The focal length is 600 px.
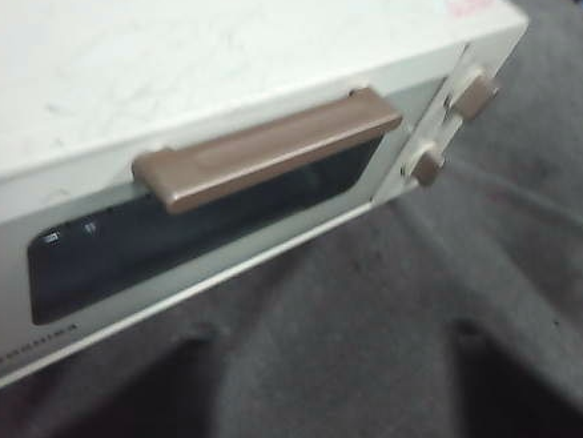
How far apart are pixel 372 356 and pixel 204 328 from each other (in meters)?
0.122

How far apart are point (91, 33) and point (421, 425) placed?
322 mm

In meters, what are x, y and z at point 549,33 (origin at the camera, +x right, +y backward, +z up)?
(0.359, -0.815, 0.259)

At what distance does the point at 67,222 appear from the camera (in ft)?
0.839

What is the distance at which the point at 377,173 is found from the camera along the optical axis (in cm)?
44.4

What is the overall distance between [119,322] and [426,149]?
24.5cm

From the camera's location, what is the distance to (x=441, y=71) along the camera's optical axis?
35.9cm

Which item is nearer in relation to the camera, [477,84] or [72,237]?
[72,237]

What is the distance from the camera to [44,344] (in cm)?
33.4

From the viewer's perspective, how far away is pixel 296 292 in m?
0.455

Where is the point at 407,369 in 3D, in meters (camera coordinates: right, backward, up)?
(0.085, -0.441, -0.110)

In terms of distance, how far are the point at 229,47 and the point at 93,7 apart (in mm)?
59

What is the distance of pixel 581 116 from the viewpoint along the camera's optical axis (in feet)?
2.329

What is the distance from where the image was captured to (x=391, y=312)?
0.468 metres

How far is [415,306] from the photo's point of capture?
476 mm

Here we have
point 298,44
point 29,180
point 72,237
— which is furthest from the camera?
point 298,44

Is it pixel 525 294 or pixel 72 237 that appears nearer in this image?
pixel 72 237

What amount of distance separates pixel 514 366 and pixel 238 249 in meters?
0.311

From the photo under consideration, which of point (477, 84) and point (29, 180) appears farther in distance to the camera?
point (477, 84)

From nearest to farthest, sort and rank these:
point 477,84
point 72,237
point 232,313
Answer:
point 72,237 → point 477,84 → point 232,313

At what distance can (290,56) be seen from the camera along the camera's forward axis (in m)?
0.287

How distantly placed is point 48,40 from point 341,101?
132 millimetres

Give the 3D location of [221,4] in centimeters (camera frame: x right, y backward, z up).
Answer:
(-3.4, -29.4, 10.5)
